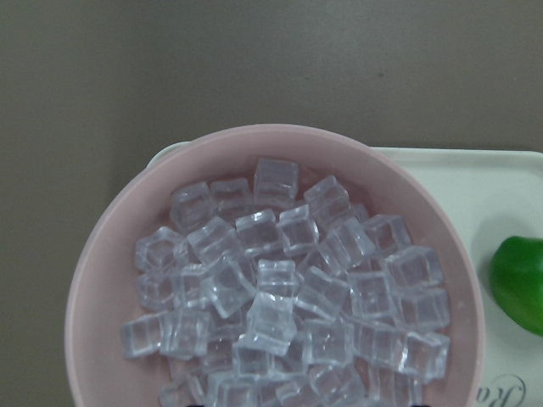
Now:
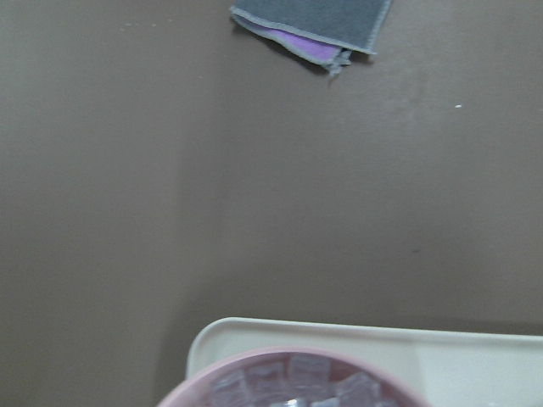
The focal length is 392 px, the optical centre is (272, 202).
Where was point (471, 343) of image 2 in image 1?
[429, 166]
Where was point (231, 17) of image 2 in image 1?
out of view
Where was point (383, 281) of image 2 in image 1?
[347, 109]
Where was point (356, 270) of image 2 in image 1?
[319, 97]
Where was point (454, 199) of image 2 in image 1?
[421, 24]
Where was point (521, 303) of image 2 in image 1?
[478, 127]
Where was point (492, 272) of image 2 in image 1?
[453, 98]
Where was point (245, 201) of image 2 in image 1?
[197, 23]
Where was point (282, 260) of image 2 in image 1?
[240, 89]
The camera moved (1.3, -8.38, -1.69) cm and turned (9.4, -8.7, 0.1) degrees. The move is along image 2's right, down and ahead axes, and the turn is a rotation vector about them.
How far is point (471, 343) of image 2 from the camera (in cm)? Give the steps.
In image 1: (429, 166)
Lens distortion: small
Without the rotation = (429, 166) rotated by (-9.4, 8.7, -0.1) degrees = (503, 230)
Parallax in y = 230 − 343 = -113 px
Pixels from centre = 230 − 202 = 28 px
Depth = (focal length × move down − pixels from centre × move ahead) ÷ parallax = (392 × (-8.38) − 28 × (-1.69)) ÷ (-113) = (-3284.96 − (-47.32)) ÷ (-113) = -3237.64 ÷ (-113) = 28.7 cm
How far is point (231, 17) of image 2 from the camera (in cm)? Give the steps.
In image 1: out of view, so can't triangulate
Depth ≈ 37.3 cm
